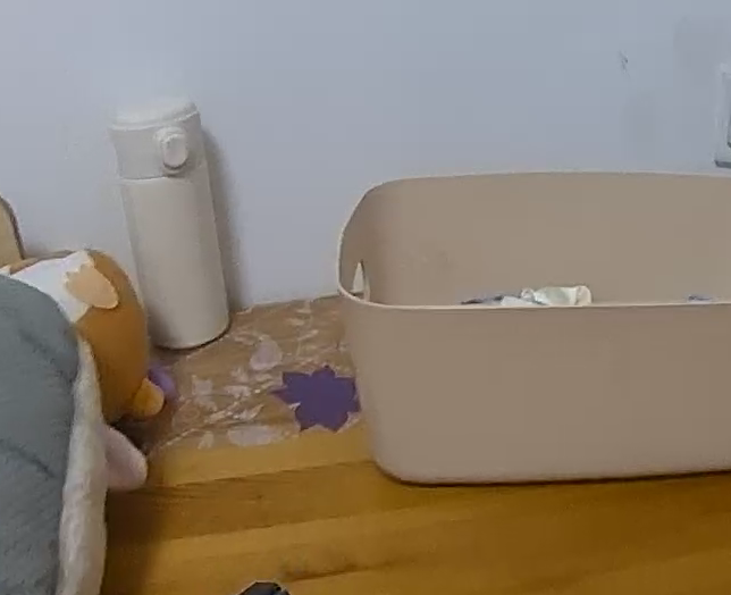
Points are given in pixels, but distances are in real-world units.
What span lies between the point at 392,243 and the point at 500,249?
0.08 m

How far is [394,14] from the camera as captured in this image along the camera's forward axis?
0.61 m

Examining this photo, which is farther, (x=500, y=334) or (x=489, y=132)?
(x=489, y=132)

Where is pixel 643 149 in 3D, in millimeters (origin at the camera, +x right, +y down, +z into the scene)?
(228, -128, 678)

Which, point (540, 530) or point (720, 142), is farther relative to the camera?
point (720, 142)

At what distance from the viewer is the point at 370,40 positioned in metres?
0.62

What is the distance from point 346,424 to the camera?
0.53 metres

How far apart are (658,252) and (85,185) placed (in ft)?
1.44

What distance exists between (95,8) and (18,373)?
1.073ft

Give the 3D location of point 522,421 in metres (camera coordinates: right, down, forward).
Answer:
(0.080, 0.063, 0.425)

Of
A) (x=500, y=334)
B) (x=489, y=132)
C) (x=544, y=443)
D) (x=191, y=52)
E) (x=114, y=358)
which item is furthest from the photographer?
(x=489, y=132)

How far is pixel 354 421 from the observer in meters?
0.53

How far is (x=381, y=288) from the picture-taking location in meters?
0.59

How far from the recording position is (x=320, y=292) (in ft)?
2.31

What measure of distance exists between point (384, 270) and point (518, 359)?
7.86 inches

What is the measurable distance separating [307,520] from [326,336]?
0.21m

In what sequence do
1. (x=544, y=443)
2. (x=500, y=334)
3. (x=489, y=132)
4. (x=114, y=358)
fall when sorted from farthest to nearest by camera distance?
1. (x=489, y=132)
2. (x=114, y=358)
3. (x=544, y=443)
4. (x=500, y=334)

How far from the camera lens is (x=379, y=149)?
65.8 centimetres

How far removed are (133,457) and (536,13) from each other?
432mm

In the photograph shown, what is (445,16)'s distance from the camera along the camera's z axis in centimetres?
61.8

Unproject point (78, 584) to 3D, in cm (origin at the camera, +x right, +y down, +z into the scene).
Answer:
(-13.1, 12.1, 34.5)

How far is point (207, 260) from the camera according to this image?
0.62m

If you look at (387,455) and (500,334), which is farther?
(387,455)
